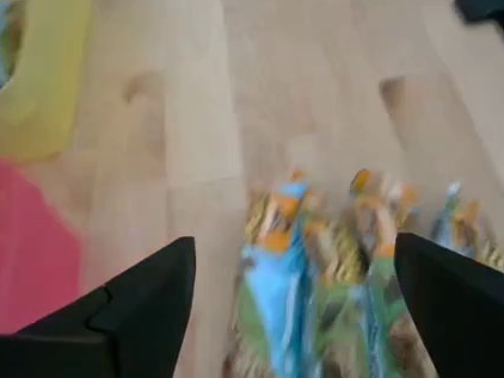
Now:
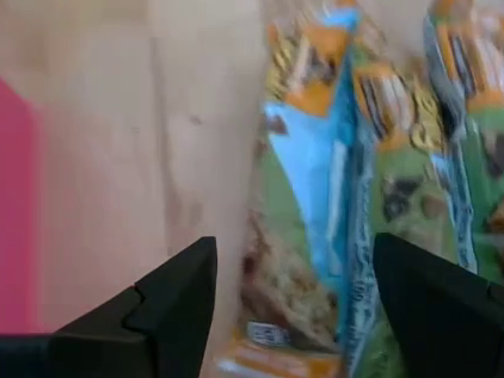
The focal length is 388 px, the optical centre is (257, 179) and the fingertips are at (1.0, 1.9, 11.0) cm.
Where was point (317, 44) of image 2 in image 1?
[279, 205]
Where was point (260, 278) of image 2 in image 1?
[233, 375]
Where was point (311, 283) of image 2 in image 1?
out of view
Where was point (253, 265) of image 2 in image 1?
[231, 364]
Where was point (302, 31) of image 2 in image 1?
[270, 195]
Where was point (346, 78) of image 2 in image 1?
[298, 229]
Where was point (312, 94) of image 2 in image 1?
[275, 240]
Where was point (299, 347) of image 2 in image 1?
out of view
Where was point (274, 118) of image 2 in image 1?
[247, 258]
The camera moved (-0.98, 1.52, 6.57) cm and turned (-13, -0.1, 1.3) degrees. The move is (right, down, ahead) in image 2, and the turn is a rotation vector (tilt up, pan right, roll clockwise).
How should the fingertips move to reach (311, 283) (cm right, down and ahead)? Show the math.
In image 1: out of view, so can't triangulate
Depth by eye: about 10.8 cm
Right of the camera = (x - centre x) * depth / focal length = (311 - 257) * 10.8 / 388 = 1.5 cm
Down from the camera = (y - centre y) * depth / focal length = (283 - 179) * 10.8 / 388 = 2.9 cm
Offset = (right, down, depth) - fingertips = (1.5, 2.9, 10.8) - (1.0, 1.9, 11.0) = (0.5, 1.0, -0.2) cm
Would the fingertips close on that exact spot? yes
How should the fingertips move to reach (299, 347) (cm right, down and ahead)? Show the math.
In image 1: out of view, so can't triangulate
Depth by eye: about 10.9 cm
Right of the camera = (x - centre x) * depth / focal length = (299 - 257) * 10.9 / 388 = 1.2 cm
Down from the camera = (y - centre y) * depth / focal length = (347 - 179) * 10.9 / 388 = 4.7 cm
Offset = (right, down, depth) - fingertips = (1.2, 4.7, 10.9) - (1.0, 1.9, 11.0) = (0.2, 2.8, -0.1) cm
Would the fingertips close on that exact spot? no
